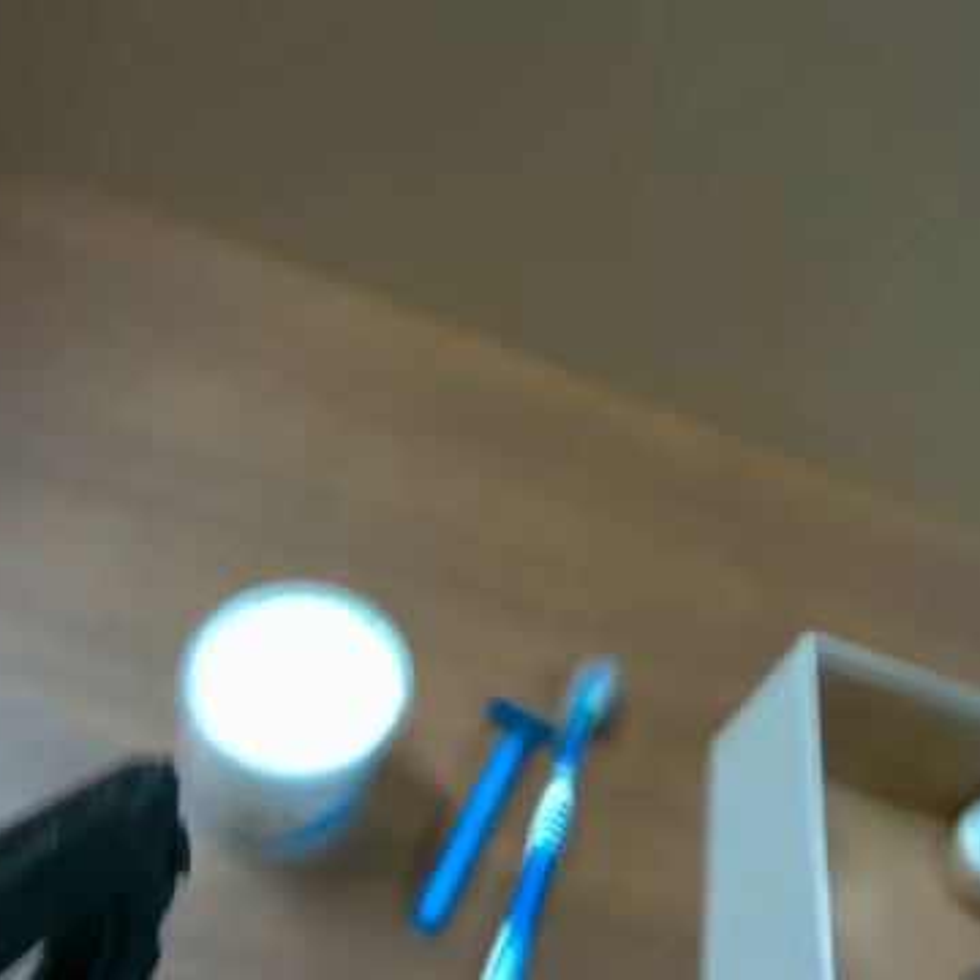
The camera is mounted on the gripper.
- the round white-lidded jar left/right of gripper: left
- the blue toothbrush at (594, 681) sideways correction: left by 9 millimeters
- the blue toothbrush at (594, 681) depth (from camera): 458 millimeters
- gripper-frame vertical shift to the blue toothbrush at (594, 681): down by 218 millimeters
